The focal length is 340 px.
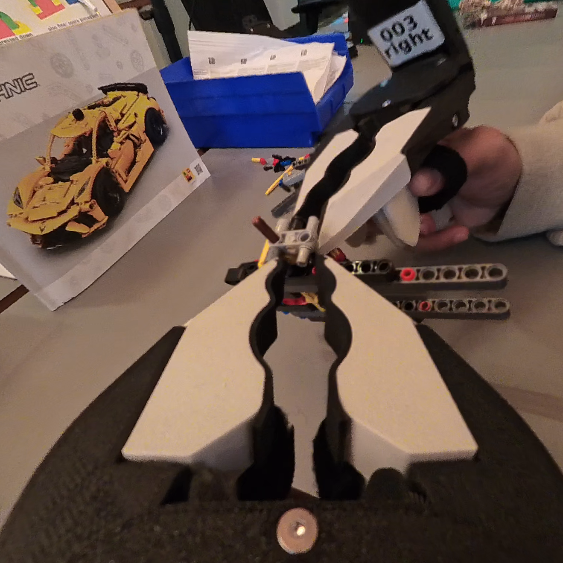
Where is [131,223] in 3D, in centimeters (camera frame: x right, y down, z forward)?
(-16.7, -6.5, 40.4)

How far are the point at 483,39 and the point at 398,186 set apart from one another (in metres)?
0.908

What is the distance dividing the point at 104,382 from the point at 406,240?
243 millimetres

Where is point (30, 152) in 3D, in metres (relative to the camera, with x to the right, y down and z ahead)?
(-0.212, -0.110, 0.313)

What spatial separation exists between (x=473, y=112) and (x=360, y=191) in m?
0.473

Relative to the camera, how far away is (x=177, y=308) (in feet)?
1.038

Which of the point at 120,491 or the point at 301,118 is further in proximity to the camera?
the point at 301,118

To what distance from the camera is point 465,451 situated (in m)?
0.061

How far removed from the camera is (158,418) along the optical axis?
0.232 ft

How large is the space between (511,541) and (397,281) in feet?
0.338

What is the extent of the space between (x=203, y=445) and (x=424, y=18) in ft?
0.809

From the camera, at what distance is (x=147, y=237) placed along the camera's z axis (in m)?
0.415

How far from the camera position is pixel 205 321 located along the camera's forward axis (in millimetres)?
98

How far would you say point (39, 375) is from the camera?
0.951 feet

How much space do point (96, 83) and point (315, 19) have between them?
139.9 centimetres

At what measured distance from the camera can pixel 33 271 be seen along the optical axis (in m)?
0.326

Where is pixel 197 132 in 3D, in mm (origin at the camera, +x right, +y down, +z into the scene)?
(-132, -238, 568)

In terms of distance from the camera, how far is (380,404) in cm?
7.1

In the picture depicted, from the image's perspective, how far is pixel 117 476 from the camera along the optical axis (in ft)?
0.201
